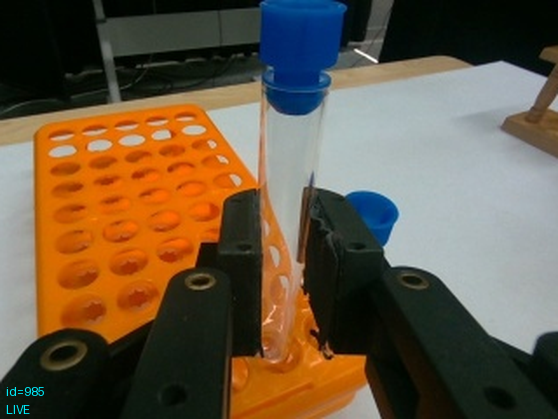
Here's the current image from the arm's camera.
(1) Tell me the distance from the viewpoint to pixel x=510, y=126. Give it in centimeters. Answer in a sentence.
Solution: The scene depth at pixel x=510, y=126 is 42.0 cm.
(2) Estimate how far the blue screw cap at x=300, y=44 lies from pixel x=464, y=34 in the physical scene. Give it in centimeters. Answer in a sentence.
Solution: The Euclidean distance from pixel x=464, y=34 to the blue screw cap at x=300, y=44 measures 142.4 cm.
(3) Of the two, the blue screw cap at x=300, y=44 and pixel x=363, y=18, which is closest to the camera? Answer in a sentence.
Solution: Between the blue screw cap at x=300, y=44 and pixel x=363, y=18, the one closer to the camera is the blue screw cap at x=300, y=44.
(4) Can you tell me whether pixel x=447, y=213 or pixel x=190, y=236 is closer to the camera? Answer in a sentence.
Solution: Of pixel x=190, y=236 and pixel x=447, y=213, the one nearer the lens is pixel x=190, y=236.
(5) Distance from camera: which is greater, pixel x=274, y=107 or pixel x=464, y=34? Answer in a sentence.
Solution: When pixel x=274, y=107 and pixel x=464, y=34 are compared by camera distance, the farther is pixel x=464, y=34.
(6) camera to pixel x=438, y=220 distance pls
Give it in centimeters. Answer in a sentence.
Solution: Pixel x=438, y=220 sits 29.9 cm from the camera.
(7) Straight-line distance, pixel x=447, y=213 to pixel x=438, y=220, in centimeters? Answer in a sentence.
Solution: The vector from pixel x=447, y=213 to pixel x=438, y=220 has a length of 1.3 cm.
